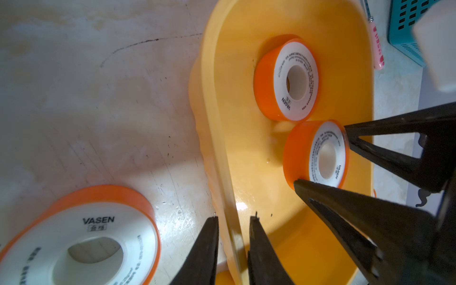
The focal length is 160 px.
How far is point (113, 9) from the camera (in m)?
0.097
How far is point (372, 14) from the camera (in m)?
0.256
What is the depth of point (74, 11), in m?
0.088
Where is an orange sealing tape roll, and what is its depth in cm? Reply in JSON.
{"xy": [317, 150], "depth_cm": 13.5}
